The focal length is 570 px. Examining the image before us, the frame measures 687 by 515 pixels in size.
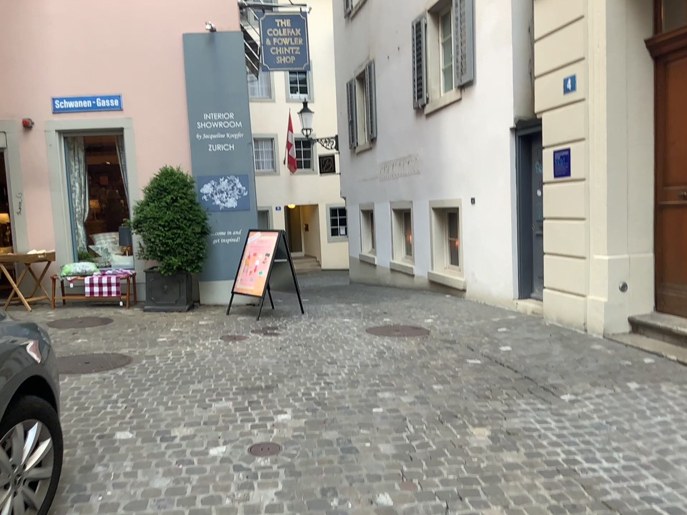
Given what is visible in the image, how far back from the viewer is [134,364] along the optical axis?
14.7 feet

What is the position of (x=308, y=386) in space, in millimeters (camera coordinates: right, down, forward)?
(-205, 907, 4027)

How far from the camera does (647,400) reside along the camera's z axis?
3764 millimetres

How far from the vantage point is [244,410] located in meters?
3.57

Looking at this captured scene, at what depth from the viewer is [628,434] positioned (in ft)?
10.7

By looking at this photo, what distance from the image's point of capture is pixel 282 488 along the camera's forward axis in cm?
264

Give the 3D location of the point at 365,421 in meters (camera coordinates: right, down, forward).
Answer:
(0.16, 0.98, 3.41)

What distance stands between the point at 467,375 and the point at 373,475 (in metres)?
1.72

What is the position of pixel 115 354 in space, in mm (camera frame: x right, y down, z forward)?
(-1854, 804, 4762)

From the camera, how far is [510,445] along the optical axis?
122 inches

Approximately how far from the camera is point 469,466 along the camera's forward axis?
2.87 m

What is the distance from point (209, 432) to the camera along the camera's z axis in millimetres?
3244

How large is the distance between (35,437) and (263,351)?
2.68m

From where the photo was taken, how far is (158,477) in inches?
107
